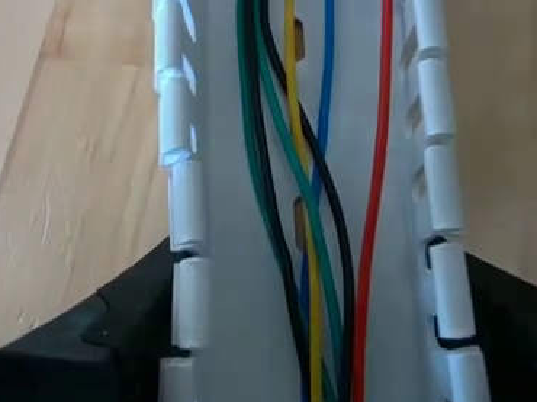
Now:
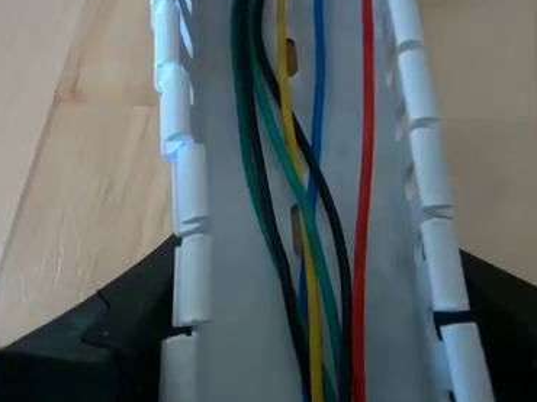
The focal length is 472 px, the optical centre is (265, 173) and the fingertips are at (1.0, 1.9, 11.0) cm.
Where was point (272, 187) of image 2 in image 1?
[276, 182]
